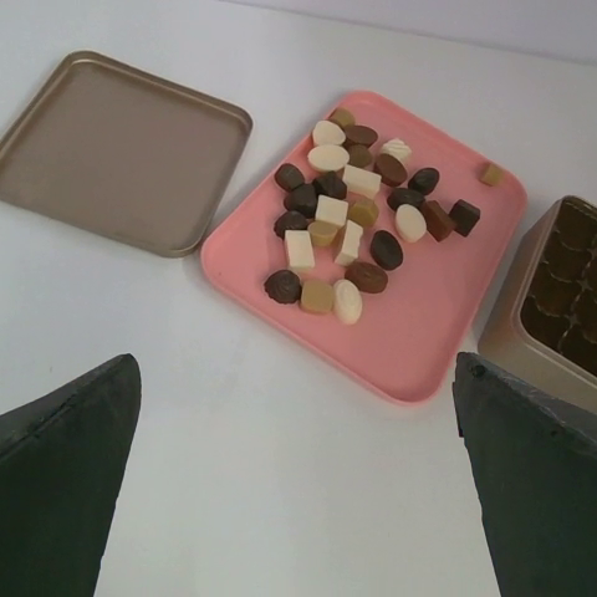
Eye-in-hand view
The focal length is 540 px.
the pink tray seen at (443, 330) L/R of the jaws - Right
fingertips to the pink tray seen at (443, 330) along approach axis - 19 cm
the square tan tin seen at (518, 348) along-axis offset from the jaw tips - 15 cm
fingertips to the chocolate seen at (350, 212) along approach axis - 28 cm
